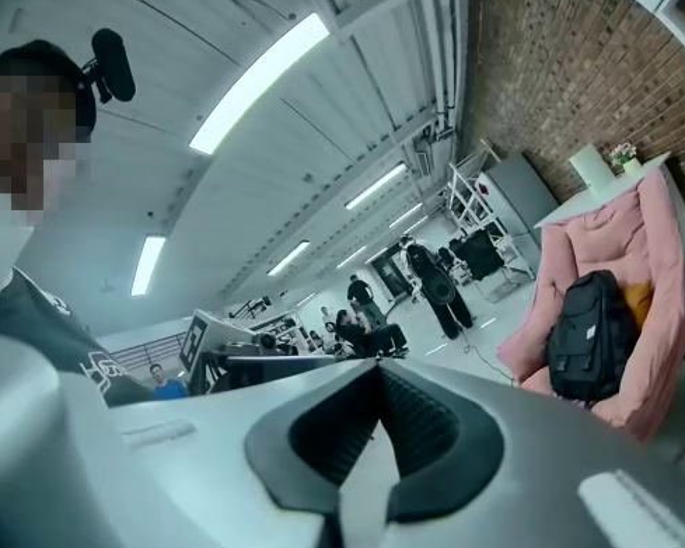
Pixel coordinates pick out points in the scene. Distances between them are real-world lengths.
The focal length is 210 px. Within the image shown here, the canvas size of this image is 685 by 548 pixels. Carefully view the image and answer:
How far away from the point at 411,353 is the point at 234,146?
133.39 inches

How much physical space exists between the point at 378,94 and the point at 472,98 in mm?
1194

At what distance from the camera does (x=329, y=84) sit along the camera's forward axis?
62.91 inches

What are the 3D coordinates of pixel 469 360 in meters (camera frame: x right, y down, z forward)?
(1.287, 0.932, 1.882)

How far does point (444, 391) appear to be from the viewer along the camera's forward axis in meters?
0.069

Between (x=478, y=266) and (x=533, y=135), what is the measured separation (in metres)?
1.861

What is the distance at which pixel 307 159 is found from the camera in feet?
8.055

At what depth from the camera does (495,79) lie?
47.93 inches

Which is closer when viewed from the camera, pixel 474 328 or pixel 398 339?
pixel 474 328

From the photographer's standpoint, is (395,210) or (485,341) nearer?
(485,341)

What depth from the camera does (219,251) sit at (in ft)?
10.417

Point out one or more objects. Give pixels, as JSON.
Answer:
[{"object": "backpack", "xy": [589, 332]}]

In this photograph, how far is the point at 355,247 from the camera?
14.606 ft

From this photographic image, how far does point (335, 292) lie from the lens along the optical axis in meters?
4.584

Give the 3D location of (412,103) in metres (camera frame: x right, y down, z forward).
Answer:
(0.883, -2.323, 2.241)

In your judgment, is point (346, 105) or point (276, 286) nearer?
point (346, 105)

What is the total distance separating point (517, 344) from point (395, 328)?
8.481ft

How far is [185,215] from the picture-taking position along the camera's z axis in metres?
2.144
